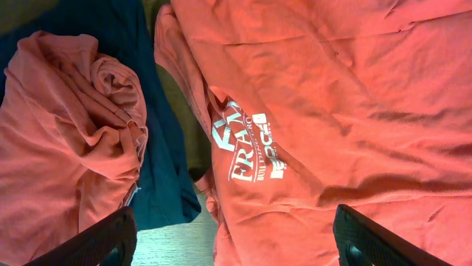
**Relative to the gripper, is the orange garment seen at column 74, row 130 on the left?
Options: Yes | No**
Yes

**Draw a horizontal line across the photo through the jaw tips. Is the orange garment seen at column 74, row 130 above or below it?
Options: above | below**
above

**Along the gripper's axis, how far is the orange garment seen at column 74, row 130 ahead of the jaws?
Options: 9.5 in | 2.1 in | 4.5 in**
4.5 in

